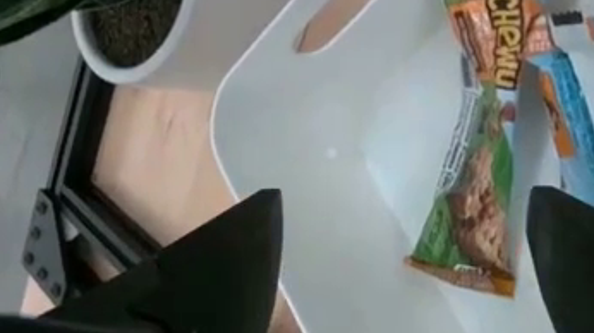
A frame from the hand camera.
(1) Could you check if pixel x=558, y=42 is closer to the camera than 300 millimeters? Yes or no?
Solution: Yes
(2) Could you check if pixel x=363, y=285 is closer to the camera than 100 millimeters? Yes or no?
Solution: No
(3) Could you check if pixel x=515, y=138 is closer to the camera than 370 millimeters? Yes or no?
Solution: Yes
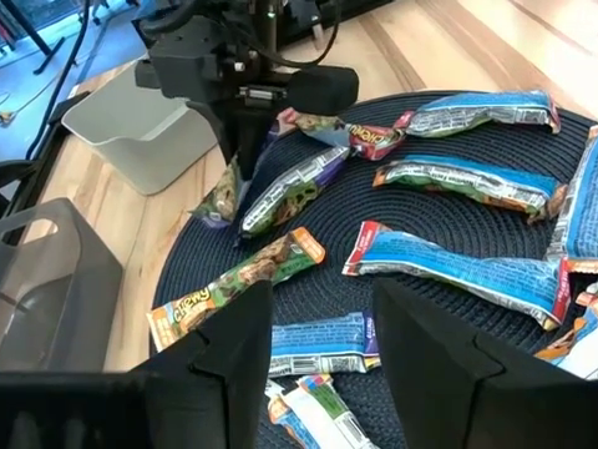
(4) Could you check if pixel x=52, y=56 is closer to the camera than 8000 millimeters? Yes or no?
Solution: Yes
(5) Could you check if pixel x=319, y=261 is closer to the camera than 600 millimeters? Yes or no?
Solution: Yes
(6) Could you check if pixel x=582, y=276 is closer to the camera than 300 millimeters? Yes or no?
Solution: Yes
